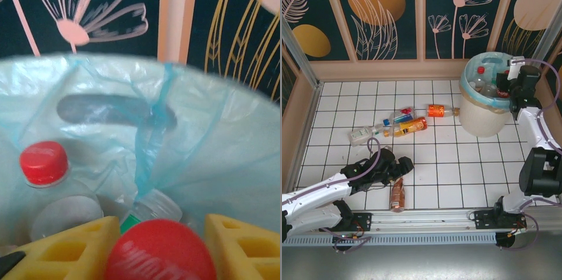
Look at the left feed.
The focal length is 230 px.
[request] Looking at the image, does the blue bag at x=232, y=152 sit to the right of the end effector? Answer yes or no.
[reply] yes
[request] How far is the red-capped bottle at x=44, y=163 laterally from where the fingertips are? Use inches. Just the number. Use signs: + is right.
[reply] -3.0
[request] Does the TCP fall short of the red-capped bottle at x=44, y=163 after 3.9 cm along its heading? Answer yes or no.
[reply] yes
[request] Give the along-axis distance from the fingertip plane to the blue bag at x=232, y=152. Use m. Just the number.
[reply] 0.053
